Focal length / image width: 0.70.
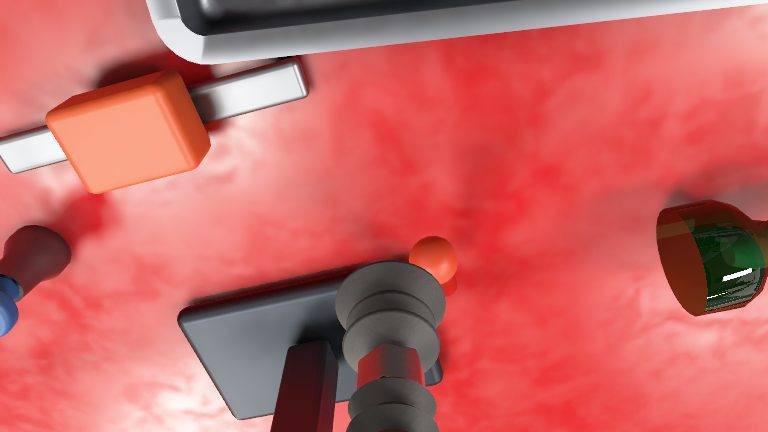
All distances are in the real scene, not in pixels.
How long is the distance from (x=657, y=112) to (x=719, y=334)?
0.667ft

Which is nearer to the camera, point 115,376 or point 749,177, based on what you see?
point 749,177

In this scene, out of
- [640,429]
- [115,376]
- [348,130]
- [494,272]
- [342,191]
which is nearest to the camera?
[348,130]

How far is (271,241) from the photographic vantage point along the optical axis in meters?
0.380

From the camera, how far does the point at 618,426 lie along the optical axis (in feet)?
1.571

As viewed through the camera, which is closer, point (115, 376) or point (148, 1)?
point (148, 1)

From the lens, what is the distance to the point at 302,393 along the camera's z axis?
35.9cm

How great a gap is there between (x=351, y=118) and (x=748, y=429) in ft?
1.464

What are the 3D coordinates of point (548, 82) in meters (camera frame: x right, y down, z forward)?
(0.097, -0.079, 0.323)

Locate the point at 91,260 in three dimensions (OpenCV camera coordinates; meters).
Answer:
(-0.209, 0.032, 0.389)

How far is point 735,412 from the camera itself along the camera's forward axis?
1.540ft

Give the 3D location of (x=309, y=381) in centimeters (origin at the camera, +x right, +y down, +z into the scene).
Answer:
(-5.0, 11.1, 36.7)

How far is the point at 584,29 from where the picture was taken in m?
0.307

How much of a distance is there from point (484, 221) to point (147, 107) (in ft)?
0.720

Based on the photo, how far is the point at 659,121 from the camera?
33.5cm

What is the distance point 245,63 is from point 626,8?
206 mm

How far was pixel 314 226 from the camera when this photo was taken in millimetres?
374

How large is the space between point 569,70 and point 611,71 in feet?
0.081

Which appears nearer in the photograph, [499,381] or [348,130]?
[348,130]

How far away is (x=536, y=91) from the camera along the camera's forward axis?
0.326 m

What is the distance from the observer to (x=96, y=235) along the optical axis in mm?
378

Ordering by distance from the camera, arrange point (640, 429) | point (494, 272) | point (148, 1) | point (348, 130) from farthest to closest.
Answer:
point (640, 429) → point (494, 272) → point (348, 130) → point (148, 1)

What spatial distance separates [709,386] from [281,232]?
373 millimetres
